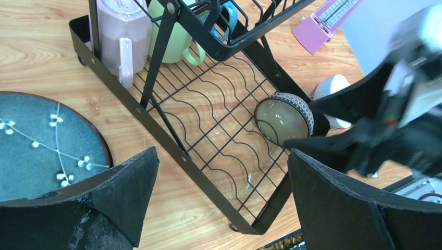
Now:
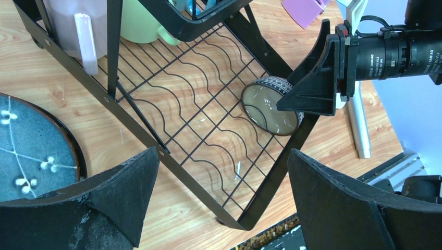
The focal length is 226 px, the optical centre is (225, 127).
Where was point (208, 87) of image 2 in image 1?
[225, 104]
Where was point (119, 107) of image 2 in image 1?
[149, 117]
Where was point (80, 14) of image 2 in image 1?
[123, 38]
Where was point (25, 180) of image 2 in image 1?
[64, 176]
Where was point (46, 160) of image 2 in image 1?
[83, 159]
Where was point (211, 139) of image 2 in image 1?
[226, 150]
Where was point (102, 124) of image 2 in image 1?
[129, 132]
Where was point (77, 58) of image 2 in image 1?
[114, 75]
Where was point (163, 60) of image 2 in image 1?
[186, 78]
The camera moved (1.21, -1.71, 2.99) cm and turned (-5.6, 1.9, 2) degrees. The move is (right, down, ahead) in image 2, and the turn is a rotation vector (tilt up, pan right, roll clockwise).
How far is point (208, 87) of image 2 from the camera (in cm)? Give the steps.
Same point in image 1: (225, 104)
Lens distortion: small
With the camera's turn undone = (225, 104) rotated by (5.6, -1.9, -2) degrees = (216, 82)
Parallax in x = 216 - 208 = 8 px, too small to triangulate
Depth ≈ 41.4 cm
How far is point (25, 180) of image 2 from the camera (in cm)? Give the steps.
Same point in image 1: (64, 176)
Lens distortion: small
With the camera's turn undone = (64, 176) rotated by (5.6, -1.9, -2) degrees = (57, 160)
Parallax in x = 57 - 25 = 32 px
Pixels from centre = 57 - 225 = -168 px
Depth = (focal length * move right - pixels from centre * move ahead) / parallax = (226 * 1.21 - (-168) * 2.99) / 32 = (273.46 - (-502.32)) / 32 = 775.78 / 32 = 24.2 cm
